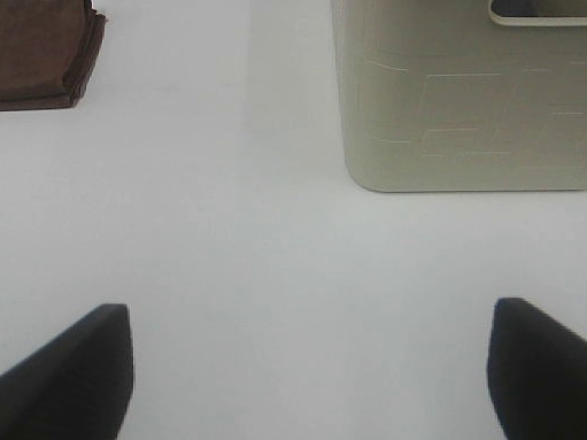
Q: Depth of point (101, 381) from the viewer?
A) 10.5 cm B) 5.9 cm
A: A
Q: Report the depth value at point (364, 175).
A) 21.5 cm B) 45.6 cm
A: B
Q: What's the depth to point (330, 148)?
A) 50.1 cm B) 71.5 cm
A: A
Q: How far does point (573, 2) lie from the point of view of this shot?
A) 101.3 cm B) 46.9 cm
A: B
